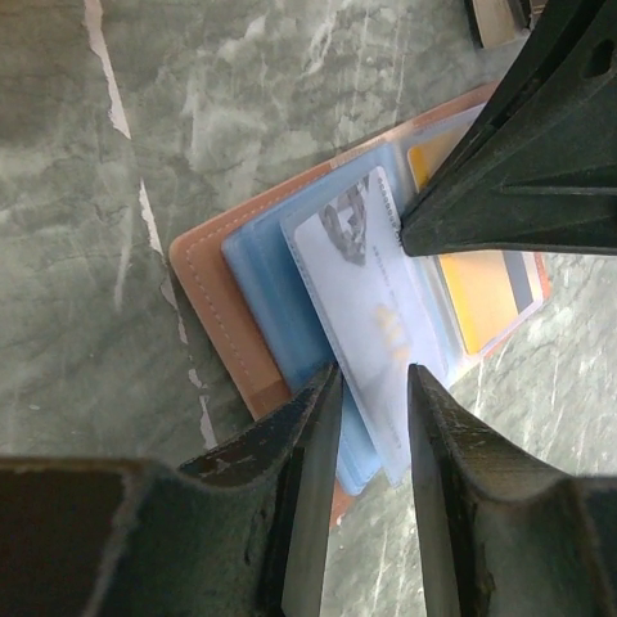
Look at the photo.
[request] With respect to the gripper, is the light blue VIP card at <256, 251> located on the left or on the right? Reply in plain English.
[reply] Left, judging by the image.
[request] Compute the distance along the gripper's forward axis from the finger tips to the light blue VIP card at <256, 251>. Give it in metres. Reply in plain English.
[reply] The light blue VIP card at <256, 251>: 0.016 m.
